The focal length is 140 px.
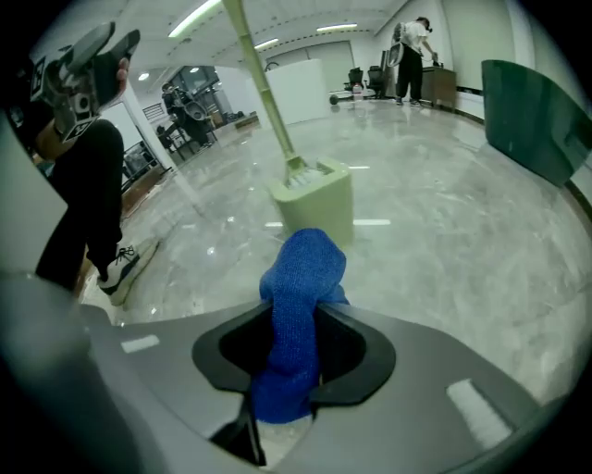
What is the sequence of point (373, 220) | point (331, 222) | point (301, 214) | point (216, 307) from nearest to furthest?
point (301, 214)
point (331, 222)
point (216, 307)
point (373, 220)

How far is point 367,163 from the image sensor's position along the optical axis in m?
0.355

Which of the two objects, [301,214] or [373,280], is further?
[373,280]

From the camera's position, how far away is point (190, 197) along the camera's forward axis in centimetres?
56.1

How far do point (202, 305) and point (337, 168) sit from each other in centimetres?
28.7

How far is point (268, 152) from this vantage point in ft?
2.153

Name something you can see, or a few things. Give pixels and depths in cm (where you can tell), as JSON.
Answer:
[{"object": "holder", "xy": [318, 198], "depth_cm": 13.7}, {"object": "cloth", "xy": [297, 311], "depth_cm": 8.0}, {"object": "brush handle", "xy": [261, 83]}]

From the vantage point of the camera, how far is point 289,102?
41.61 inches

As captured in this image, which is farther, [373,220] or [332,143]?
[332,143]

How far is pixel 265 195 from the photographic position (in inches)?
14.29

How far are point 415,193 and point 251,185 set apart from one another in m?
0.451

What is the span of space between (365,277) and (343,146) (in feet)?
1.642

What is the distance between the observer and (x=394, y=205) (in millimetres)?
232

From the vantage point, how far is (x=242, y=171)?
55.8cm

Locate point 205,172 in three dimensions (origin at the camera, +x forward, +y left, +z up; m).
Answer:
(0.784, 0.612, 0.384)

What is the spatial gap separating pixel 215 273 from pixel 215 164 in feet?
3.159

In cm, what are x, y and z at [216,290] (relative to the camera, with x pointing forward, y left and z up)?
(20.7, 13.9, -10.1)

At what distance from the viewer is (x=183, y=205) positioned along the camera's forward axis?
52.7 cm
